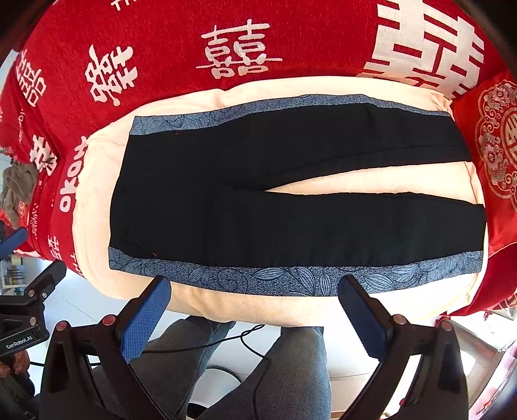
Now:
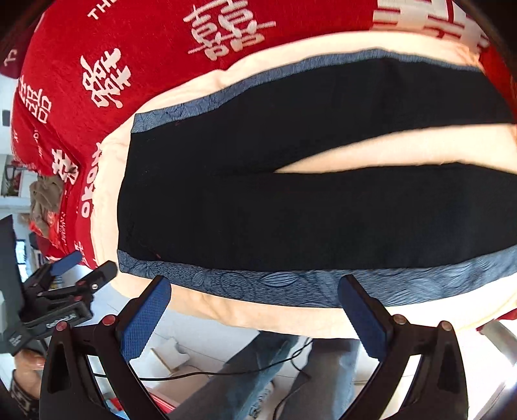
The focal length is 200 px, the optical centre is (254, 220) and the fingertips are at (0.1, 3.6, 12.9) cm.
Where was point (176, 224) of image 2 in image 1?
[177, 227]
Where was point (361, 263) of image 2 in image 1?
[332, 262]
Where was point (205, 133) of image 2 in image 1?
[206, 148]
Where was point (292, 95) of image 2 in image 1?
[286, 127]
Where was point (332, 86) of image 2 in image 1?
[321, 122]
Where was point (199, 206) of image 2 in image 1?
[199, 213]
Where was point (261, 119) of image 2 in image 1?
[258, 144]
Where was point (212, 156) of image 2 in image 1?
[212, 170]
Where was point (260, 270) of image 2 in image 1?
[254, 266]
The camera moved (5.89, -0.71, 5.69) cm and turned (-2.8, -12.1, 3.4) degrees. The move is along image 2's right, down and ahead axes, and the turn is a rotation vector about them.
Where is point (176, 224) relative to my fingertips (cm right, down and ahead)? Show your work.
Same point in image 1: (177, 227)
Lens distortion: small
Corrected for the turn = (177, 227) rotated by (2.8, 12.1, -3.4) degrees = (223, 220)
Disparity in x = 223 − 176 = 47 px
Pixels from centre = 223 − 254 = -31 px
Depth = (focal length × move right − pixels from centre × move ahead) / disparity = (200 × 5.89 − (-31) × 5.69) / 47 = (1178 − (-176.39)) / 47 = 1354.39 / 47 = 28.8 cm
Right of the camera ≈ -11.8 cm
Down from the camera ≈ 0.6 cm
Offset = (right, down, depth) − fingertips = (-11.8, 0.6, 28.8) − (0.1, 3.6, 12.9) = (-11.9, -3.0, 15.9) cm
Would the fingertips close on that exact spot? no
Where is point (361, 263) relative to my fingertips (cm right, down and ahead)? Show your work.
Same point in image 1: (332, 262)
Lens distortion: too large to triangulate
Depth ≈ 19.5 cm
Right of the camera ≈ 11.9 cm
Down from the camera ≈ 4.8 cm
Offset = (right, down, depth) − fingertips = (11.9, 4.8, 19.5) − (0.1, 3.6, 12.9) = (11.8, 1.2, 6.6) cm
Would the fingertips close on that exact spot? no
